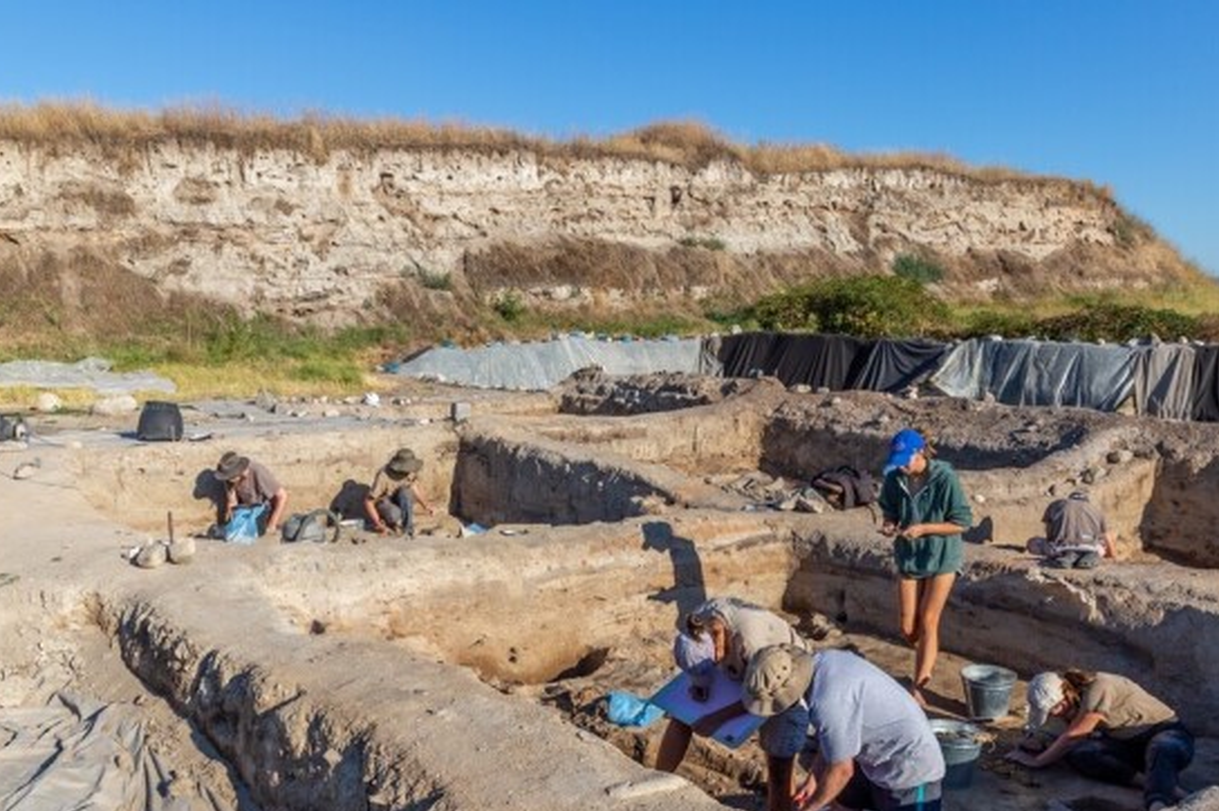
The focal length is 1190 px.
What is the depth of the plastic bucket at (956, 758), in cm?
531.2
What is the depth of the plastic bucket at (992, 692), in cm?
603.9
